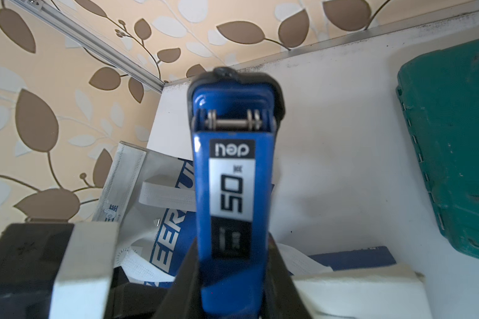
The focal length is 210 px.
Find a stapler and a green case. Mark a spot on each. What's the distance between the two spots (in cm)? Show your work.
Stapler: at (228, 180), depth: about 5.6 cm
Green case: at (465, 147), depth: about 23.7 cm
Offset across the image: about 27.3 cm
Depth offset = 23.7 - 5.6 = 18.1 cm
Distance = sqrt(offset across the image^2 + depth offset^2) = sqrt(27.3^2 + 18.1^2) = 32.8 cm
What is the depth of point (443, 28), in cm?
33.4
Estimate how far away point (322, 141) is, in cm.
38.3
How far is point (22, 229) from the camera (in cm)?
11.3
